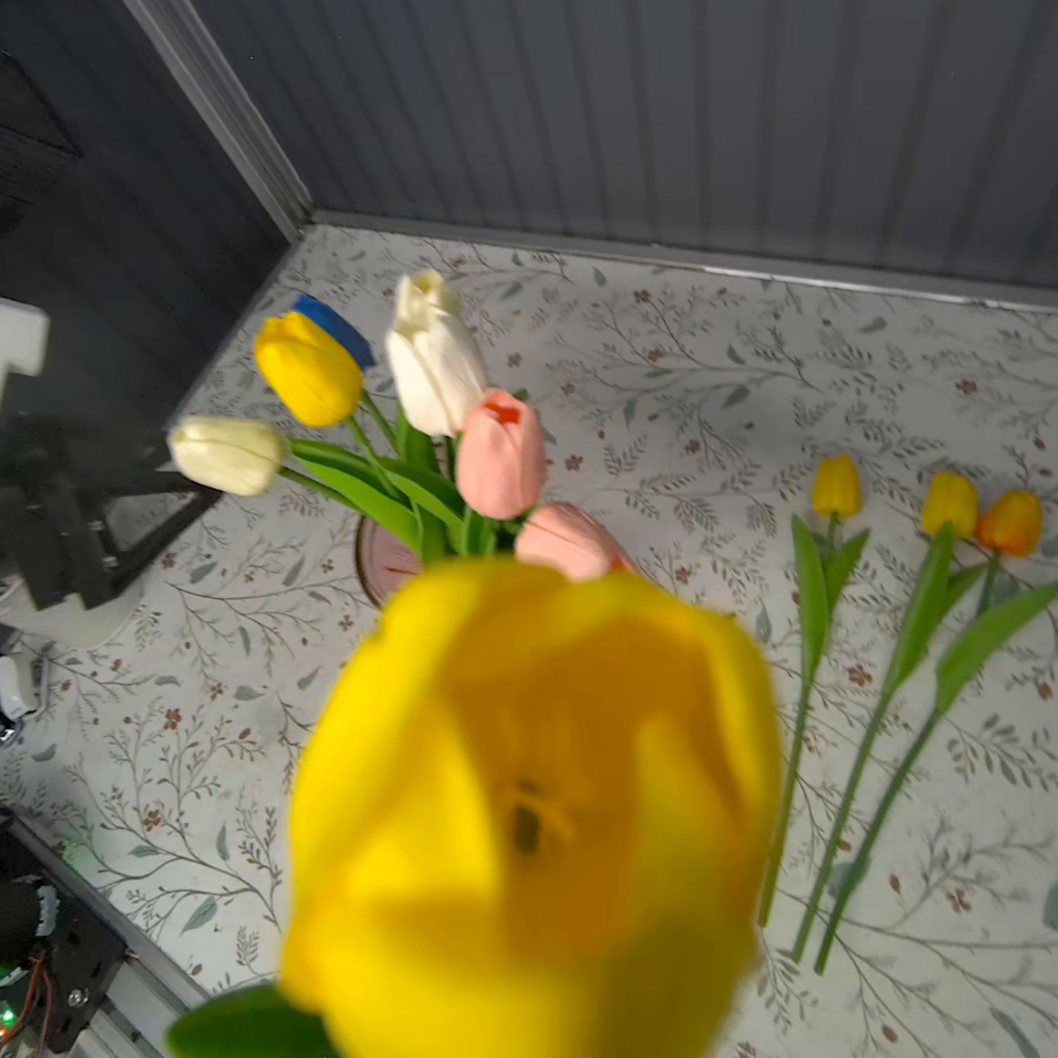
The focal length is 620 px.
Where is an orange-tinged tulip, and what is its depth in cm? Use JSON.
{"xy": [499, 465], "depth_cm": 22.1}
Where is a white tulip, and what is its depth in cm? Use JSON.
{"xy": [432, 355], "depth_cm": 22.1}
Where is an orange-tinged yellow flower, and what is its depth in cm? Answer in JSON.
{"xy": [1011, 522], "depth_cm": 41.2}
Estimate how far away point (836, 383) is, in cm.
52.5
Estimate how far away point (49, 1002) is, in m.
0.459
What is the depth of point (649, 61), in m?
0.516
